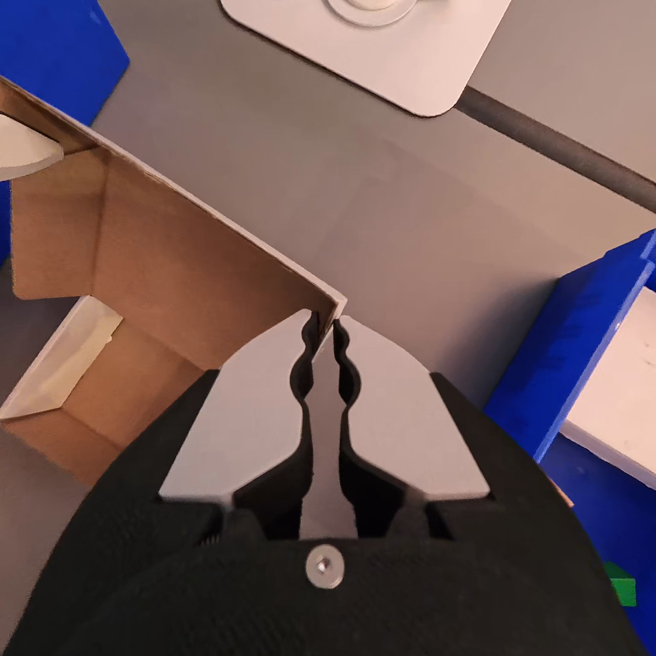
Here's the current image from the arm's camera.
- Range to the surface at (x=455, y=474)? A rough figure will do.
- 67 millimeters.
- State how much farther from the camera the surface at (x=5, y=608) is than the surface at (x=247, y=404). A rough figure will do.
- 179 millimeters.
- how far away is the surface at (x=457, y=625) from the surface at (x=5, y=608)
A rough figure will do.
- 397 millimeters.
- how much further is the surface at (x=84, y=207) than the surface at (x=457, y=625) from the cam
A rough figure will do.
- 135 millimeters.
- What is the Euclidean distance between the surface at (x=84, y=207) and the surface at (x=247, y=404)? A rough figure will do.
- 166 millimeters.
